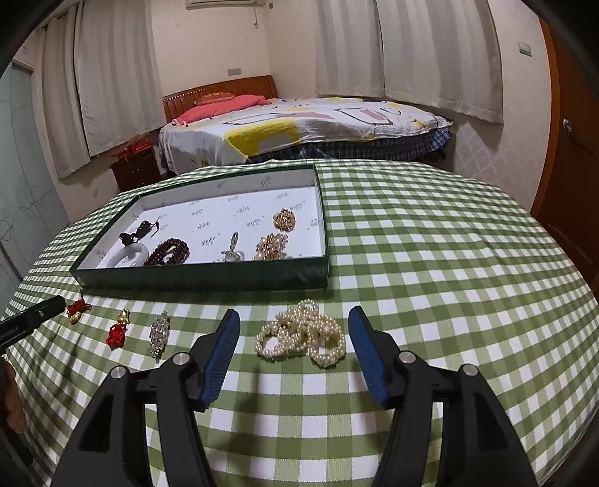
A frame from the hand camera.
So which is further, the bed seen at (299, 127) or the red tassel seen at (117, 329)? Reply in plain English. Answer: Of the bed seen at (299, 127) and the red tassel seen at (117, 329), the one with the larger depth is the bed.
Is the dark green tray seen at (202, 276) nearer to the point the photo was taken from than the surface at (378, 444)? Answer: Nope
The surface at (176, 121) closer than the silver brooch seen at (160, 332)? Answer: Nope
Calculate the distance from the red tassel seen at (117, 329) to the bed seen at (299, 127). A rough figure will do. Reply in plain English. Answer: The segment joining the red tassel seen at (117, 329) and the bed seen at (299, 127) has a length of 26 inches.
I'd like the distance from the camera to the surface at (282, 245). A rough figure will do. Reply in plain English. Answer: The distance between the lens and the surface at (282, 245) is 8 inches.
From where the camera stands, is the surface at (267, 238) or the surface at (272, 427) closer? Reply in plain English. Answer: The surface at (267, 238) and the surface at (272, 427) differ in depth, and the closer of them is the surface at (272, 427).
